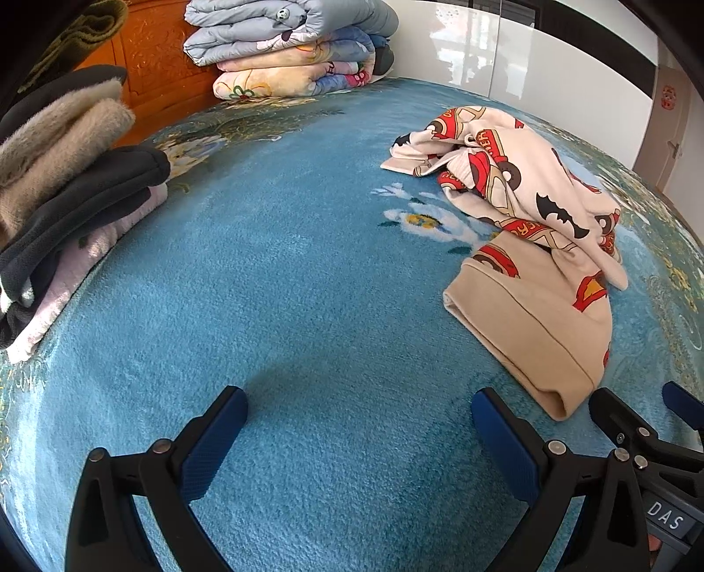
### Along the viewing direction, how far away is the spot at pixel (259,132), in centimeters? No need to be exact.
about 36 centimeters

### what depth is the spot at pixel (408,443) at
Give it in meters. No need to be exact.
about 0.11 meters

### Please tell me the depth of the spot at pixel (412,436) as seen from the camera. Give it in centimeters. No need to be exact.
about 11 centimeters

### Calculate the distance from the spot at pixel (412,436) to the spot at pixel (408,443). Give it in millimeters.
about 4 millimeters

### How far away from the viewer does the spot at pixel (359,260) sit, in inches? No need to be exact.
about 7 inches

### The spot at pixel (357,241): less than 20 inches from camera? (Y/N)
Y

